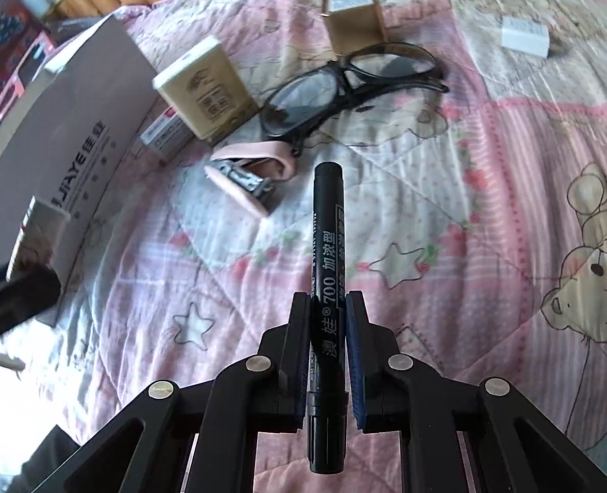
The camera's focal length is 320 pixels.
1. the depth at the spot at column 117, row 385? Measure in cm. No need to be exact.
19 centimetres
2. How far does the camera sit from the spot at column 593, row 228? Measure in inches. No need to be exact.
5 inches
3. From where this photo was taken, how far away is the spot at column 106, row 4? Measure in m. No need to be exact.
0.58 metres
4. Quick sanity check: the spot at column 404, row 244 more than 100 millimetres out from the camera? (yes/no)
Yes
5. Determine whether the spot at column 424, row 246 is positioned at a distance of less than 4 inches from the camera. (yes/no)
No
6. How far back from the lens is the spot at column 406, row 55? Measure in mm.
218 millimetres
